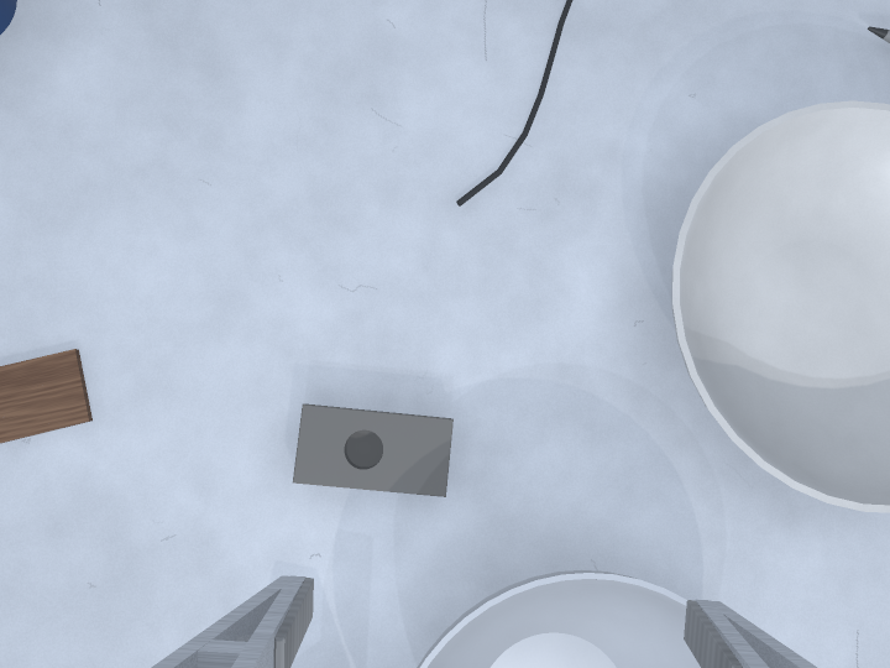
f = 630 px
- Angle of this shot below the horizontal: 82 degrees
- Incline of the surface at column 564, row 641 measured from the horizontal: 0 degrees
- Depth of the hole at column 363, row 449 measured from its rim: 1 cm
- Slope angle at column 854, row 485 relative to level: 56 degrees
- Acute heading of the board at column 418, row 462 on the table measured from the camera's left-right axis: 6 degrees
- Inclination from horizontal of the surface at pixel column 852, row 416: 28 degrees
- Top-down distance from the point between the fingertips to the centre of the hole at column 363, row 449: 4 cm
